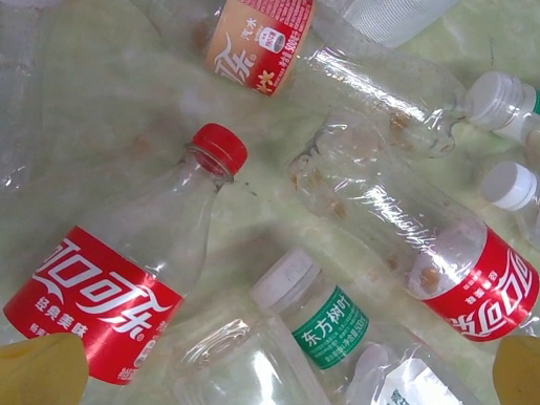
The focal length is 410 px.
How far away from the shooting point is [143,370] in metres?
0.22

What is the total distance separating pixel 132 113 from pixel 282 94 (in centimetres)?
9.1

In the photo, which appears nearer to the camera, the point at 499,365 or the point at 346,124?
the point at 499,365

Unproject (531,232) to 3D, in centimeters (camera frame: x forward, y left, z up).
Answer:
(30.8, -20.1, -2.3)

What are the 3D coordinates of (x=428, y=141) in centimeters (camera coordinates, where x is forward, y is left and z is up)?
(25.7, -10.0, 3.9)

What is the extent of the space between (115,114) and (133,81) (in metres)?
0.02

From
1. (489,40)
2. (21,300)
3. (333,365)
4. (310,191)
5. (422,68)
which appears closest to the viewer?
(21,300)

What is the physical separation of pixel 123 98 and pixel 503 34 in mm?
324

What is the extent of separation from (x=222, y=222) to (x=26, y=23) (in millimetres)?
161

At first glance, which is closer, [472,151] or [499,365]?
[499,365]

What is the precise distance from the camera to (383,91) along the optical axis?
0.808ft

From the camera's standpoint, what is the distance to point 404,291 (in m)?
0.28

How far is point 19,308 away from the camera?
0.564 ft

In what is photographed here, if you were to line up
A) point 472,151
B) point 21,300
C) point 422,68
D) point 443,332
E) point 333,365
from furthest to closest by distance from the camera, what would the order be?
1. point 472,151
2. point 443,332
3. point 422,68
4. point 333,365
5. point 21,300

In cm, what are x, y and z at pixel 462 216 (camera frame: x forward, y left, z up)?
(23.8, -11.3, -0.8)

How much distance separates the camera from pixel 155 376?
225 mm

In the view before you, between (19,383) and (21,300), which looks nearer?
(19,383)

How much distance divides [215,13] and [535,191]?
233mm

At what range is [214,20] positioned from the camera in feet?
0.72

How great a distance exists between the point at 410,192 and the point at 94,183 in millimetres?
179

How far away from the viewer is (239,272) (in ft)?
0.82

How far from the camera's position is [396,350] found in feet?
0.71

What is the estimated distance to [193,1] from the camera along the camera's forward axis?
0.22 meters
